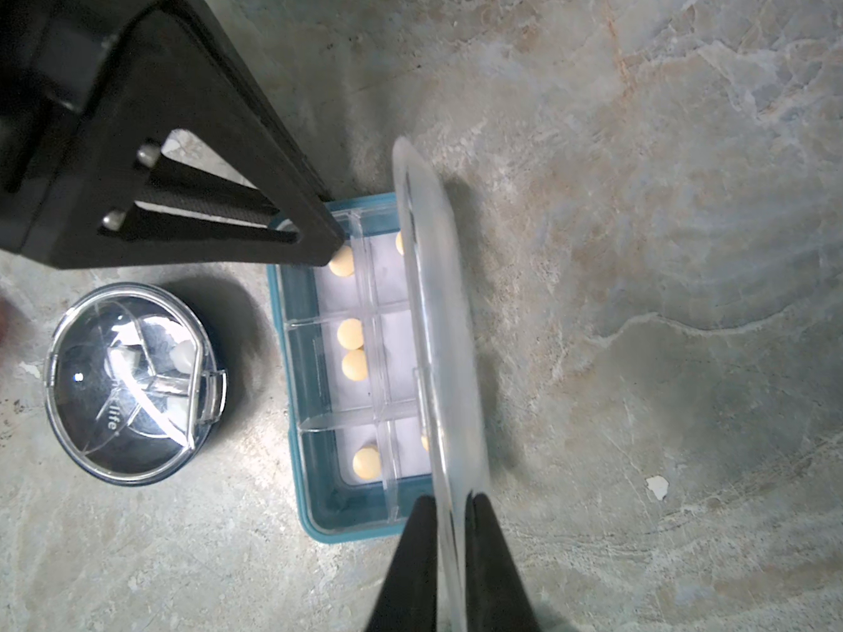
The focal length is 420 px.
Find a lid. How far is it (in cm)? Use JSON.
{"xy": [137, 382], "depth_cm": 16.8}
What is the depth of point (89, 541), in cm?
18.7
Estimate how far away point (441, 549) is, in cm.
8.9
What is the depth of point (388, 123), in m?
0.174
